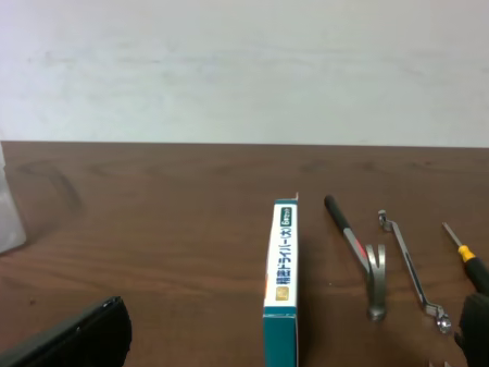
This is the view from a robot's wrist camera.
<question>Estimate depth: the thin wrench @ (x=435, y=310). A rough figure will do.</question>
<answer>Approx. 30 cm</answer>
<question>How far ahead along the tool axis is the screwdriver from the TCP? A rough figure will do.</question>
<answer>Approx. 19 cm</answer>
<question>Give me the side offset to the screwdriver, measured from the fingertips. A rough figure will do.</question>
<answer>Right: 18 cm</answer>
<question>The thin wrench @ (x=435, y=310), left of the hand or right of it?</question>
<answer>Right</answer>
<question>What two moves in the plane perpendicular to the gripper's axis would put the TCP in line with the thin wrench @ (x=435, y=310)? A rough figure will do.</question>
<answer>Right: 13 cm; down: 15 cm</answer>
